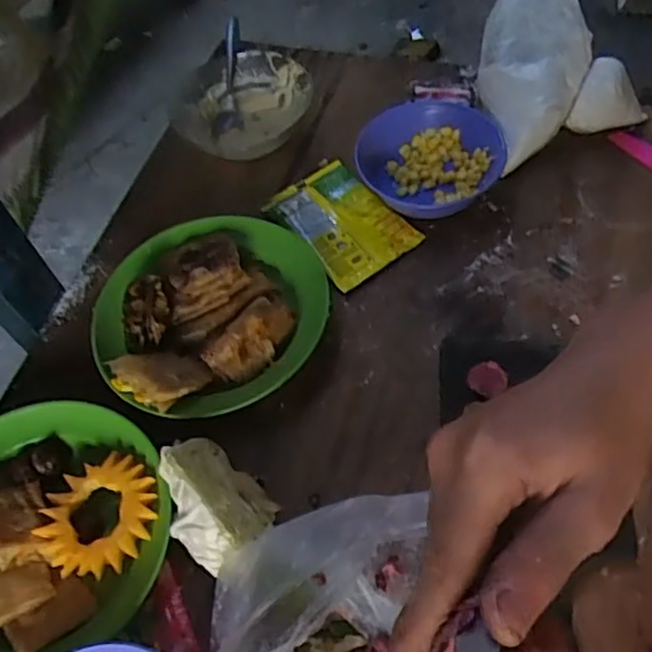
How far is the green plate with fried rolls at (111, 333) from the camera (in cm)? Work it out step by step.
Opposite edges: (91, 317), (327, 317)
Real span ≈ 21.5 cm
Span in the image = 327 - 91 = 236 px
Focal length ≈ 650 px
Distance from the camera = focal length · real span / span in the image = 650 · 21.5 / 236 = 59.2 cm
